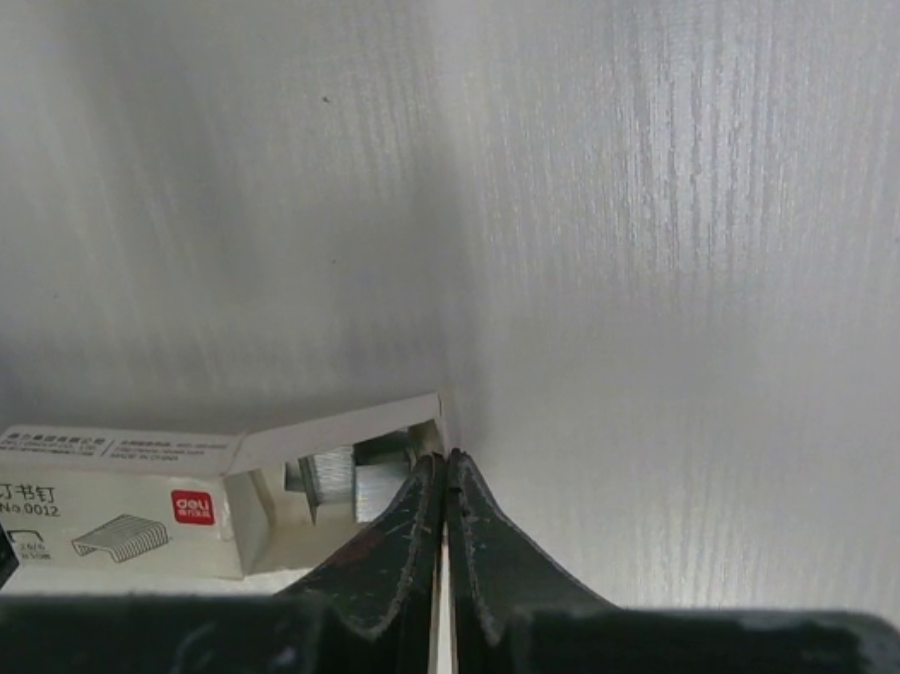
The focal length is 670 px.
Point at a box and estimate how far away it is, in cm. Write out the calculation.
Pixel: (84, 498)
Edge pixels: (207, 434), (218, 576)
Size in pixels = sqrt((218 - 207)^2 + (576 - 434)^2) = 142 px
True size: about 3.2 cm
Depth = focal length * true size / size in pixels = 670 * 3.2 / 142 = 15.1 cm
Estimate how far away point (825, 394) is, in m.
0.144
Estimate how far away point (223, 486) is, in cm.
13.9
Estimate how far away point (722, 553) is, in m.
0.163
